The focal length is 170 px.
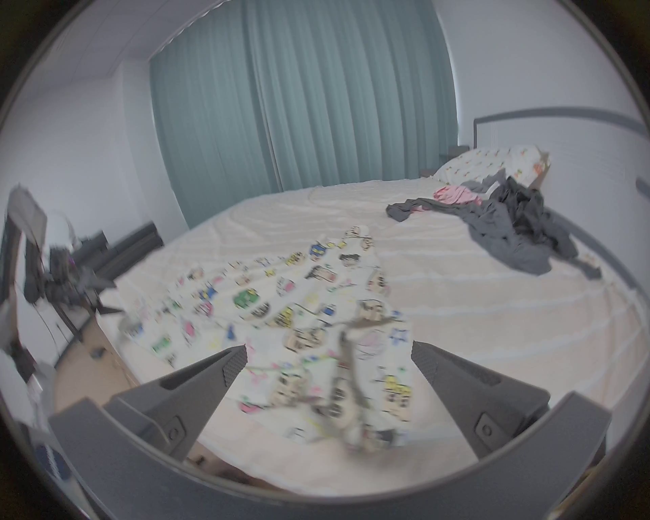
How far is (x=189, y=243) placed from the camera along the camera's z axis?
2.393 feet

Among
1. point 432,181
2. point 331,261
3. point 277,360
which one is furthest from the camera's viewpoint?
point 432,181

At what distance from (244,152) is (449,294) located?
6.465 feet

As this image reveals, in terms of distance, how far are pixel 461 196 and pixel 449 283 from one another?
16.15 inches

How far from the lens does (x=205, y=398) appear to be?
49mm

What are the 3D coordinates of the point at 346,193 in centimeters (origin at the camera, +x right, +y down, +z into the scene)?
(12.0, -37.6, 94.1)

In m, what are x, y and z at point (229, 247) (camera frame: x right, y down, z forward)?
(-0.335, -0.046, 0.567)

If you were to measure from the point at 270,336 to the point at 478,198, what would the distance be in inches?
26.70

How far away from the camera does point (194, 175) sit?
5.495 feet

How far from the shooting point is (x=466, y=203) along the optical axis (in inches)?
18.18

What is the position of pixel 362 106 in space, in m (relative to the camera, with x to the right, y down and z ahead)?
(0.312, -1.272, 1.139)

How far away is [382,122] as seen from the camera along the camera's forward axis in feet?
3.893

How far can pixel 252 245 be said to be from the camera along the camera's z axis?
0.534 metres

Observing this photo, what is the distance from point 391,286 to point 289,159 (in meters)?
1.626

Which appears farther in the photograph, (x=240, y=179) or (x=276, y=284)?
(x=240, y=179)

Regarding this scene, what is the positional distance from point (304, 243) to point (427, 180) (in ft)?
3.279

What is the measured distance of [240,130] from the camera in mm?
1376

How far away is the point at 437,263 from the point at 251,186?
187.6 centimetres

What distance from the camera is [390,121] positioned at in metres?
1.171

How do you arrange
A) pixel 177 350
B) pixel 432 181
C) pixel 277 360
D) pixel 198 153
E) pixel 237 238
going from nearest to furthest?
pixel 277 360 → pixel 177 350 → pixel 237 238 → pixel 432 181 → pixel 198 153

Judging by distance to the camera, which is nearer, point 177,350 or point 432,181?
point 177,350

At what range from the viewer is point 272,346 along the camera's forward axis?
7.37 inches

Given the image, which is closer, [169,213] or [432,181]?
[432,181]
